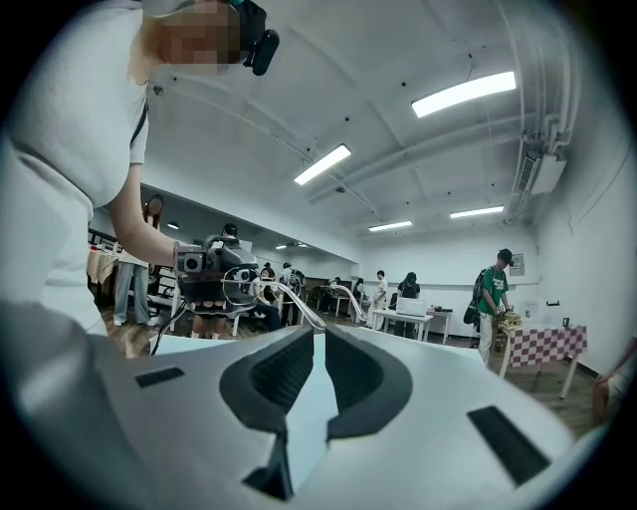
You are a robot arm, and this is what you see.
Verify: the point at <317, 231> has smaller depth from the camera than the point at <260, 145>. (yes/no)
No
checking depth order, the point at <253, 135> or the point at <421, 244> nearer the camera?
The point at <253, 135>
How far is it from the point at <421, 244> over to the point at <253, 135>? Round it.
18 feet
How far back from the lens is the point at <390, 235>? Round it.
17 feet
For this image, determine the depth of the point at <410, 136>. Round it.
7 feet
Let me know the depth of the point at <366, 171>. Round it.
10 feet
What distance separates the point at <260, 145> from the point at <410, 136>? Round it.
10 feet
